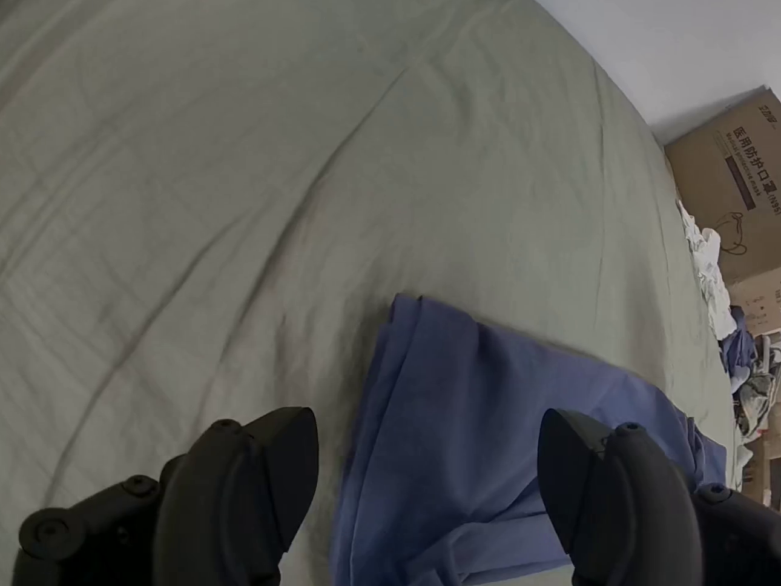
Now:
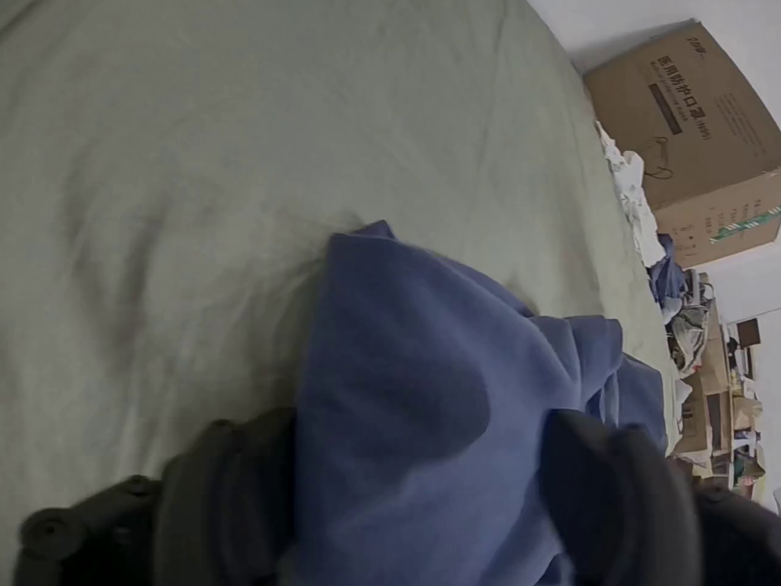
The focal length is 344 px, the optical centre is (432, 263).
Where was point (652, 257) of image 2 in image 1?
[725, 331]
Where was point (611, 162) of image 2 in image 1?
[691, 241]
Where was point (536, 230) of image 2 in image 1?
[630, 337]
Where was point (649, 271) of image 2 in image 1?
[720, 344]
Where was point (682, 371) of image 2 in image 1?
[746, 437]
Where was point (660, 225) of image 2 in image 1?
[733, 298]
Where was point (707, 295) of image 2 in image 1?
[777, 359]
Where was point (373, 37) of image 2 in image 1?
[531, 205]
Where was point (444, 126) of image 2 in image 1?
[576, 272]
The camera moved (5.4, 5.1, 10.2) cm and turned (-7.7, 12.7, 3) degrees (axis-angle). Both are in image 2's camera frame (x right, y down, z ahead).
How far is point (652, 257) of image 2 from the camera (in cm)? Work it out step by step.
In image 1: (725, 331)
Lens distortion: too large to triangulate
Depth by eye ≈ 73.2 cm
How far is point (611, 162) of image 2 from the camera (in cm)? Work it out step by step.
In image 1: (691, 241)
Lens distortion: too large to triangulate
Depth by eye ≈ 74.4 cm
